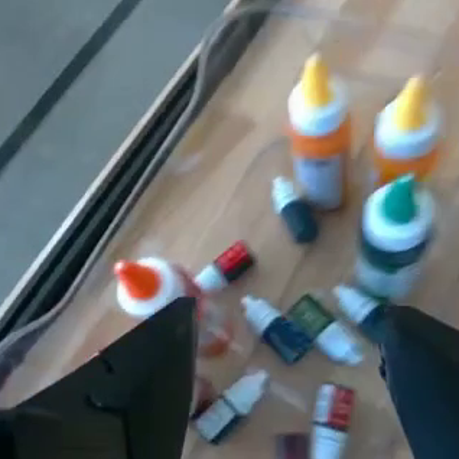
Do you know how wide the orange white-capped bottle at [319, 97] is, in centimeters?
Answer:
3 centimeters or so.
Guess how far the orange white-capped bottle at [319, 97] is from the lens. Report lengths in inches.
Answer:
Its depth is about 9 inches.
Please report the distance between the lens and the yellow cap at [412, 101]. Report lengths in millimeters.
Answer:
It's roughly 215 millimeters from the lens.
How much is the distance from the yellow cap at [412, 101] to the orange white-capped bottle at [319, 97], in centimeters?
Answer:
Just about 4 centimeters.
